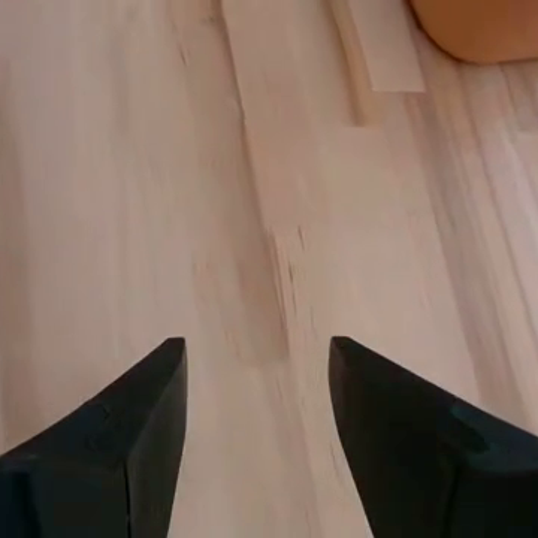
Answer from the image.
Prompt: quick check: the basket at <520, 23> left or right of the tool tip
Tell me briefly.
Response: From what I can see, right.

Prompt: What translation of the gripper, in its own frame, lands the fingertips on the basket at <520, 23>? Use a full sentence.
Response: Go 7.0 inches to the right, 3.8 inches up and 9.2 inches forward.

